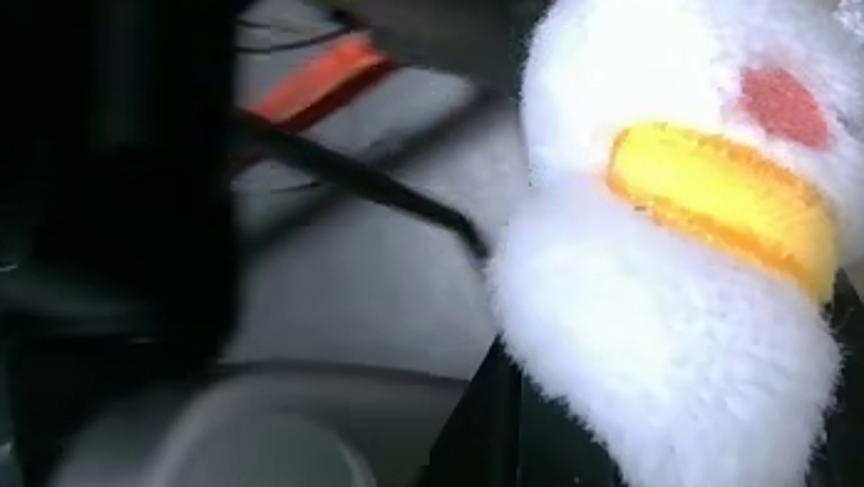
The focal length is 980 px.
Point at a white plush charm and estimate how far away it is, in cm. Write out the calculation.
Location: (688, 212)
Opposite edges: (496, 301), (836, 370)
Span in the image = sqrt((836 - 496)^2 + (370 - 301)^2) = 347 px
True span: about 2.4 cm
Depth = focal length * true span / span in the image = 980 * 2.4 / 347 = 6.8 cm
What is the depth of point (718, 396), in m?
0.063
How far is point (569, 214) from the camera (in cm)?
7.1
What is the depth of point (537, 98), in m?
0.083
